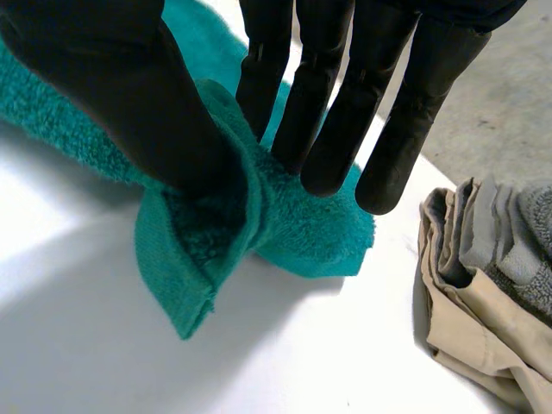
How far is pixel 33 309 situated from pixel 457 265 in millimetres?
267

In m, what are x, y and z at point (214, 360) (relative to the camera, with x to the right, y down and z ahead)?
(-0.024, 0.064, 0.138)

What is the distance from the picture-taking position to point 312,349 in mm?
170

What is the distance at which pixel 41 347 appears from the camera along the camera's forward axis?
0.109 meters

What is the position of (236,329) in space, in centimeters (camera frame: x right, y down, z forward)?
(-1.6, 5.6, 15.3)

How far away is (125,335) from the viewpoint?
125mm

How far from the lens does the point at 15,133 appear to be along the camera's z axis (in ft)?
0.513

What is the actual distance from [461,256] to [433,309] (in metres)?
0.053

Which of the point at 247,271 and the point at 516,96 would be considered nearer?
the point at 247,271

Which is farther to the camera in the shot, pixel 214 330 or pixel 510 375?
pixel 510 375

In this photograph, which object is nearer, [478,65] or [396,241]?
[396,241]

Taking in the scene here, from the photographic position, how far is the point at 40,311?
11.5cm

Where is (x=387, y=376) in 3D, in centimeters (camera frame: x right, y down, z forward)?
(6.3, 9.5, 18.6)

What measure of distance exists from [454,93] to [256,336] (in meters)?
0.598

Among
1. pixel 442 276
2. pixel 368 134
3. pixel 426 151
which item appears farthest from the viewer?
pixel 426 151

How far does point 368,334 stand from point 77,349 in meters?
0.154

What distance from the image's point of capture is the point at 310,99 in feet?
0.445

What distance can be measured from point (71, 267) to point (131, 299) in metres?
0.026

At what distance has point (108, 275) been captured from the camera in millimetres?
136

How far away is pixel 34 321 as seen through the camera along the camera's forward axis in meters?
0.112

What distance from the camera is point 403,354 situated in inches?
8.10

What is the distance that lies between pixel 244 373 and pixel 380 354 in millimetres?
93

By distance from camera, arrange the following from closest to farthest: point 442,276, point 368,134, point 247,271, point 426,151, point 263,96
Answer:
point 263,96 < point 247,271 < point 442,276 < point 368,134 < point 426,151
